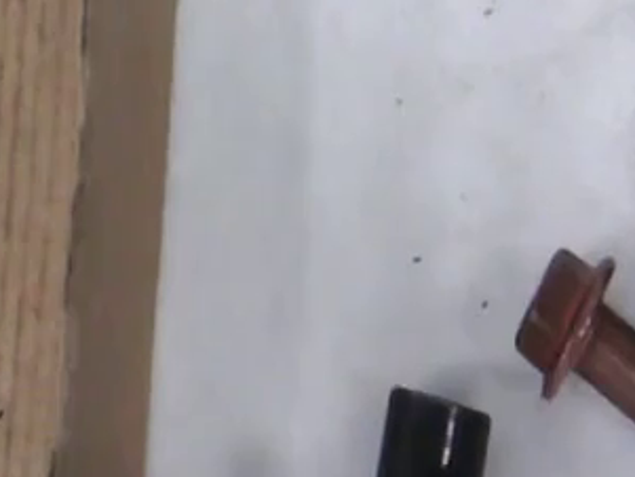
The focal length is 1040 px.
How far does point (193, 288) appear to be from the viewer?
195mm

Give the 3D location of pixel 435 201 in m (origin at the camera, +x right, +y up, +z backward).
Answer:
(0.021, 0.007, -0.188)

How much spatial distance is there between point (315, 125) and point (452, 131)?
0.03m

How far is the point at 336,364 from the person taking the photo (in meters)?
0.19

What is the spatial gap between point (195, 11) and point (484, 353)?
83 millimetres

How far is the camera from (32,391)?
18.7 centimetres

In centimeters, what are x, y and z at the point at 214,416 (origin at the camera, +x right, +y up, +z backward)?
(-1.9, -3.3, -19.1)

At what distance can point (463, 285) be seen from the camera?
0.18m

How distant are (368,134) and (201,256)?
38 millimetres

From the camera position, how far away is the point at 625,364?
16.6cm

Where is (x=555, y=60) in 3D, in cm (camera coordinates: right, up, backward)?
(4.3, 3.2, -18.7)

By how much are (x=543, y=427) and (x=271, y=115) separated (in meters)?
0.07

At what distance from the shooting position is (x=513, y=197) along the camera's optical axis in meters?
0.19

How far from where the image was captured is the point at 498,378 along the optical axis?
0.18 m

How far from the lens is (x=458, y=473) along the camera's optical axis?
16.6 cm

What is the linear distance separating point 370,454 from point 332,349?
0.02 meters

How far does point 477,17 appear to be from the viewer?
0.618ft
